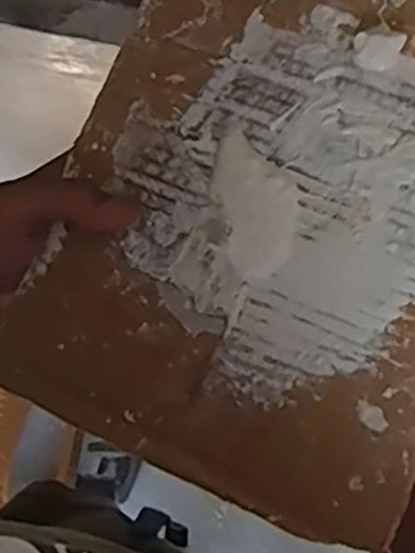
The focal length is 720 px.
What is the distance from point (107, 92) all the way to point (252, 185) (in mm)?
88

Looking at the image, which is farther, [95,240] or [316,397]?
[95,240]

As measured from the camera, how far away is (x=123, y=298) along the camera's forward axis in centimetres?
32.0

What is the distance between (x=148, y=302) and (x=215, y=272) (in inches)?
1.30

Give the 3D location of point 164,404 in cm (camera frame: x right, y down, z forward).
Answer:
(-1.7, 5.3, 31.3)

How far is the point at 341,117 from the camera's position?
0.996 feet

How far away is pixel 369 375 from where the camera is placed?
290mm

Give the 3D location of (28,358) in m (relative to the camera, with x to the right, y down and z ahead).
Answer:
(-0.079, 0.036, 0.334)

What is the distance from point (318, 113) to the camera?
30.6 cm

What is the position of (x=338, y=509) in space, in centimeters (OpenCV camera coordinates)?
(5.2, 9.2, 29.1)

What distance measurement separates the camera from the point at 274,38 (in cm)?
31.6

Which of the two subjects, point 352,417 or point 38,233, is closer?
point 352,417

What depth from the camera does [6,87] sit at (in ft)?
1.898

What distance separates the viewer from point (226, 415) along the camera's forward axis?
304 mm

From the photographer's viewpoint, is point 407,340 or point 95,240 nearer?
point 407,340

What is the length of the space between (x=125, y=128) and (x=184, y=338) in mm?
99

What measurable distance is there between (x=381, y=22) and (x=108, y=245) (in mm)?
157

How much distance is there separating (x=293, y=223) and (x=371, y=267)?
0.037m

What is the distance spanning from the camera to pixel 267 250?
30.0cm

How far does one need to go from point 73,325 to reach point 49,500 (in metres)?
0.388

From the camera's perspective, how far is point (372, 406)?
0.945 ft
